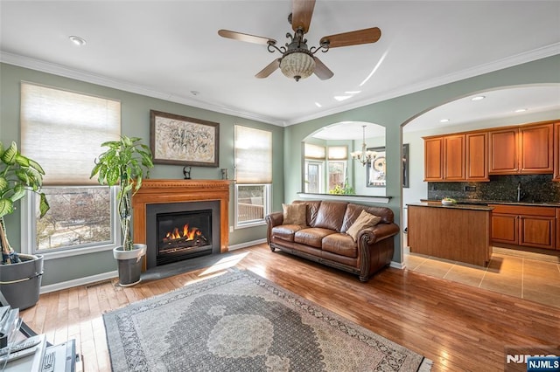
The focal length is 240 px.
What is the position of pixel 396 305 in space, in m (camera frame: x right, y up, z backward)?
(1.29, -1.32, -2.60)

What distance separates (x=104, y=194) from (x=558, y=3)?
5.22 meters

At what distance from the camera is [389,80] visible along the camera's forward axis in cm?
331

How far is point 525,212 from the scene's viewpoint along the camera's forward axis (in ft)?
15.0

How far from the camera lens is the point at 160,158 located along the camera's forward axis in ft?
12.4

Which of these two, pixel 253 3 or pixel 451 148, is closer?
pixel 253 3

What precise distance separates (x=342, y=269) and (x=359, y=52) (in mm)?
2810

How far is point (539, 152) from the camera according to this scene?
4.55m

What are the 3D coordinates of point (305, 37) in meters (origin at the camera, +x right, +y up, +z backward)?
(0.26, 1.48, -2.35)

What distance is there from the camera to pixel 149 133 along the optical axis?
3.69m

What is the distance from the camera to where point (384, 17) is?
6.72 feet

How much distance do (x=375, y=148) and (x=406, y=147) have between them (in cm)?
88

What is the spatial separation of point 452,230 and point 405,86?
2536 millimetres

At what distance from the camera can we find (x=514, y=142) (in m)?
4.79

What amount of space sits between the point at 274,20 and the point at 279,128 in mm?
3496

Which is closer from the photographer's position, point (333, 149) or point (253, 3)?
point (253, 3)

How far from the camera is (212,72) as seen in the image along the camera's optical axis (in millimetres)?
3084

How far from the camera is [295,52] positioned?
6.18ft

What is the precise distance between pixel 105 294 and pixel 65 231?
1.03 meters

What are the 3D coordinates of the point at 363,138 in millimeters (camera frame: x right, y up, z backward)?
(2407, 1373, -6793)

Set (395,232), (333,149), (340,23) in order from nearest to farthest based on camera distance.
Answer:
(340,23), (395,232), (333,149)

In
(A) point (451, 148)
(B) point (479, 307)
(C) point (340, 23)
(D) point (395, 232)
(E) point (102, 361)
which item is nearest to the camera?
(E) point (102, 361)

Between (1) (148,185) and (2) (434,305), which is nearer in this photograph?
(2) (434,305)
